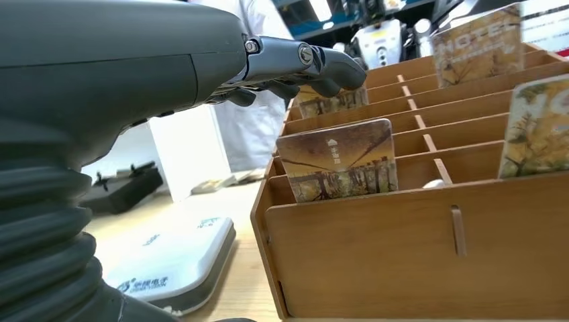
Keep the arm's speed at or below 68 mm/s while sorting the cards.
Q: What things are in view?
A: A dark robot hand, a wooden box with compartments, several cards, a white case with a dark edge, and a light tabletop are in view.
Q: Need depth of the room key at (x=337, y=162) from the camera. Answer in inches.
A: Roughly 5 in.
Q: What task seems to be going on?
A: A robot hand seems to be handling cards in a divided wooden box.
Q: which one is more distant the spot at (x=462, y=166) or the spot at (x=529, y=94)
A: The spot at (x=462, y=166).
Q: Depth of the spot at (x=339, y=219) from the viewer (inches)?
A: Roughly 6 in.
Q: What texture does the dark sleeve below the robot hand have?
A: Ridged, like bellows
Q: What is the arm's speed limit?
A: 68 mm/s
